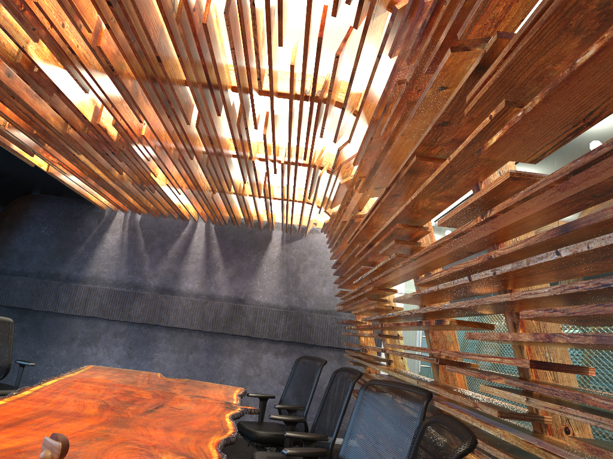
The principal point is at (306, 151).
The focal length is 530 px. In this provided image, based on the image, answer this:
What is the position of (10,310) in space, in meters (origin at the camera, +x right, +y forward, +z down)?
(-4.48, 7.95, 2.42)

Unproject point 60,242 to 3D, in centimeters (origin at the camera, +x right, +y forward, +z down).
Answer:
(-389, 832, 145)

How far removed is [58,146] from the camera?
531 centimetres

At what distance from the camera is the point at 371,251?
13.0 feet

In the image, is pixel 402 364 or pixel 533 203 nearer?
pixel 533 203

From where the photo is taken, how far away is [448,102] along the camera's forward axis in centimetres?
207

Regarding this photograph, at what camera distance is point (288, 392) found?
5.21 metres

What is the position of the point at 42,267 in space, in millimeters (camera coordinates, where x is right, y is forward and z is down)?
(-4106, 8176, 1818)

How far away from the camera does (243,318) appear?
8043mm

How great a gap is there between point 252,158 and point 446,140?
8.87ft

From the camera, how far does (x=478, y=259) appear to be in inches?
75.7

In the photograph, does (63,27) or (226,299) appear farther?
(226,299)

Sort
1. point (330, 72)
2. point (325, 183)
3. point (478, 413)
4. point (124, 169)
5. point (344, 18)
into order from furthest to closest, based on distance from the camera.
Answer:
1. point (325, 183)
2. point (124, 169)
3. point (330, 72)
4. point (344, 18)
5. point (478, 413)

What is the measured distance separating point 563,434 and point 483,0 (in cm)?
163

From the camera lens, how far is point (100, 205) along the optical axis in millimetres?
8124

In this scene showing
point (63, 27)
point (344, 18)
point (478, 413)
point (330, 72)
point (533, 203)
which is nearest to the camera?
point (533, 203)

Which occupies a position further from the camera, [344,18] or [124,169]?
[124,169]

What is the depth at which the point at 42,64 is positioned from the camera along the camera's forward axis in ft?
11.7

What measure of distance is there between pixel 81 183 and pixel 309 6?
216 inches

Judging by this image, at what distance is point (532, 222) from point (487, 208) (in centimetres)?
24

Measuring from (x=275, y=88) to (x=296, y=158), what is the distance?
4.08ft

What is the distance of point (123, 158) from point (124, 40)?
251 centimetres

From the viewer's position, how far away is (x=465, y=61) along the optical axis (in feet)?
6.76
